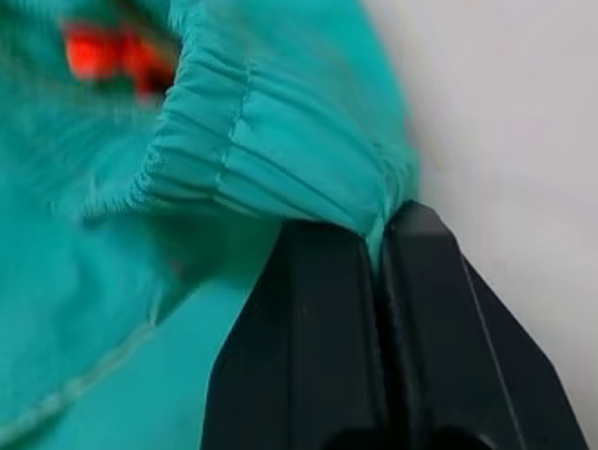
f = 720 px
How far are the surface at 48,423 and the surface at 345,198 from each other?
0.09 m.
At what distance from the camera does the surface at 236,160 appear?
0.09 m.
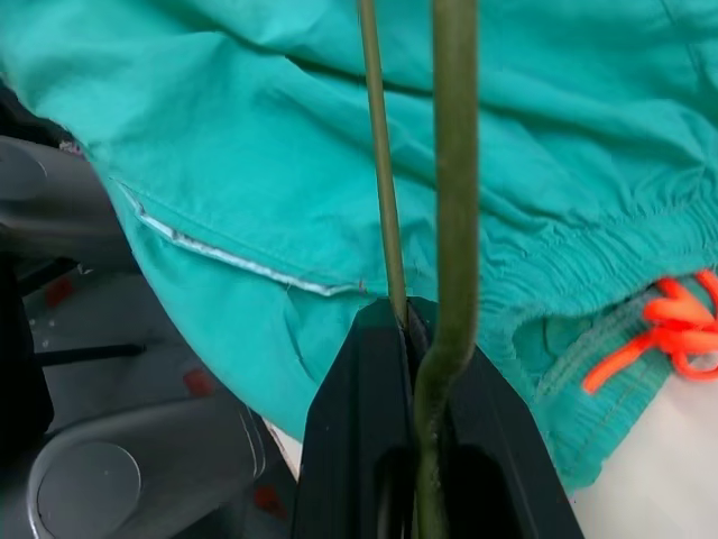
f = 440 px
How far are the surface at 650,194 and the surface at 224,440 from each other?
0.32 m.
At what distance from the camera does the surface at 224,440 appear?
0.34 m.
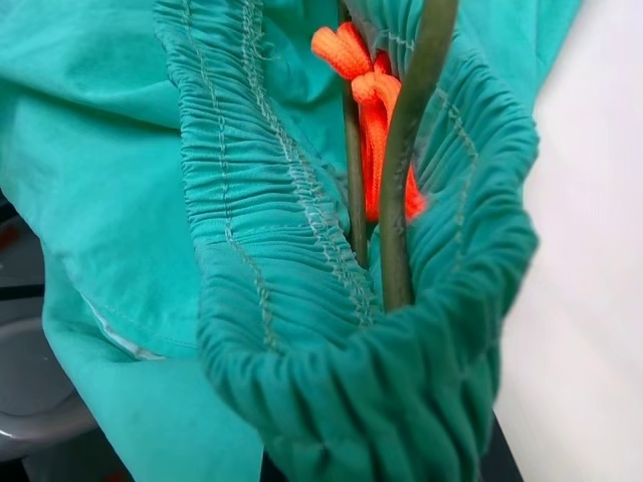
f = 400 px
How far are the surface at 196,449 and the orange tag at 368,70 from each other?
0.11 m.
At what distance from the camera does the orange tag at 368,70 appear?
0.10 m.
